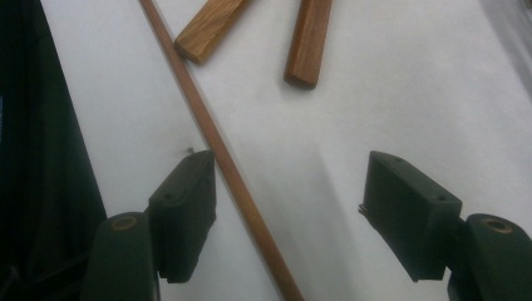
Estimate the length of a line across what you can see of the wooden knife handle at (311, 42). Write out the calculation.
Physical size ≈ 1.5 cm
Opposite edges: (292, 39), (323, 45)
Size in pixels = √((323 − 292)² + (45 − 39)²) = 32 px
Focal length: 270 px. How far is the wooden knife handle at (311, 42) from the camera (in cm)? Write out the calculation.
Distance = focal length × physical size / size in pixels = 270 × 1.5 / 32 = 12.7 cm
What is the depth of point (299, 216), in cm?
12.8
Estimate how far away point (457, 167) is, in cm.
13.5
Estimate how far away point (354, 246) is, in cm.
12.7
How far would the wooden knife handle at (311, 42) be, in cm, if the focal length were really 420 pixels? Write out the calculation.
Distance = focal length × physical size / size in pixels = 420 × 1.5 / 32 = 19.7 cm
